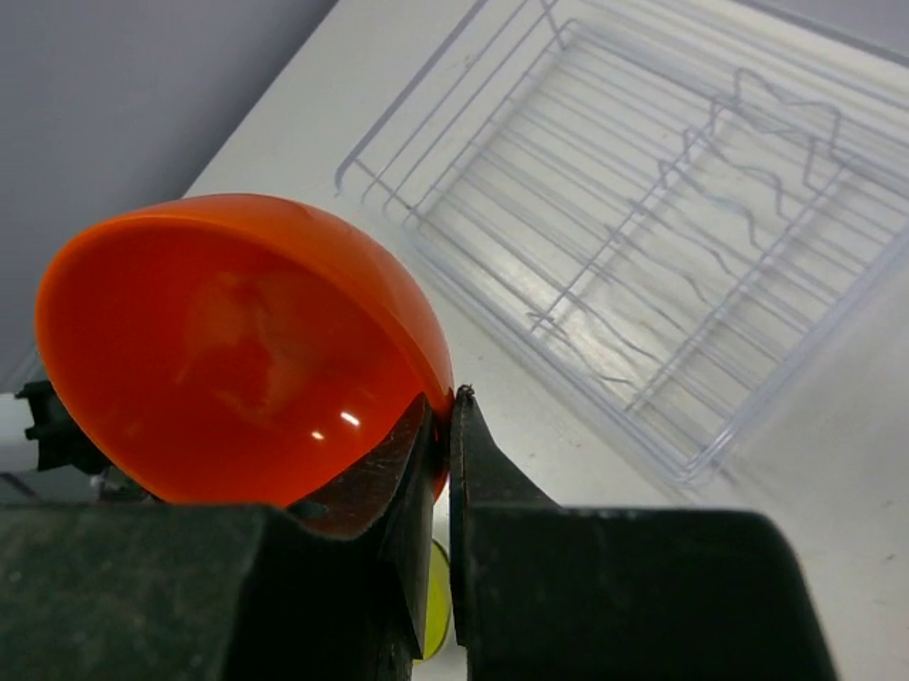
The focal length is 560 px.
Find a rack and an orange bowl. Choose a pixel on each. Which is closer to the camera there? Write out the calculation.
Rack: pixel (663, 219), depth ≈ 50.0 cm
Orange bowl: pixel (235, 341), depth ≈ 18.3 cm
Comparison: 18.3 < 50.0
Closer to the camera: orange bowl
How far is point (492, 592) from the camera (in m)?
0.03
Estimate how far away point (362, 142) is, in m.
0.66
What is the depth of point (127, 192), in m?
0.76
